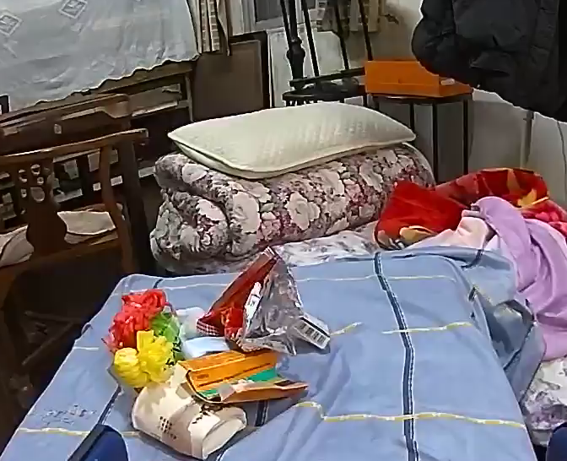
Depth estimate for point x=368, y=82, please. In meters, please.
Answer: 1.835 m.
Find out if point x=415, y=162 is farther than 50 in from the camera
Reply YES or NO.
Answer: YES.
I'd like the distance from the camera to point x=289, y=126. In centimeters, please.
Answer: 146.9 cm.
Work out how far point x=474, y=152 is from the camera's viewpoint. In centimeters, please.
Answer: 188.8 cm.
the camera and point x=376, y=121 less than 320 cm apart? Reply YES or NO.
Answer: YES.
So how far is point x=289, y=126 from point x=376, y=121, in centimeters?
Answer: 31.5 cm.
